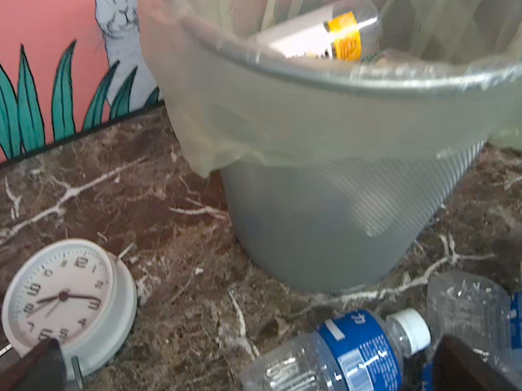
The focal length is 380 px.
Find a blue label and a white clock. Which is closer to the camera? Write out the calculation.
Blue label: at (354, 336), depth ≈ 29.9 cm
White clock: at (72, 291), depth ≈ 35.5 cm
Depths: 29.9 < 35.5
Answer: blue label
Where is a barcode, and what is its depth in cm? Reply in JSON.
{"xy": [358, 380], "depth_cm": 28.4}
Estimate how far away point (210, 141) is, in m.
0.222
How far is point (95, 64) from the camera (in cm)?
52.8
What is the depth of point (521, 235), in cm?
41.2
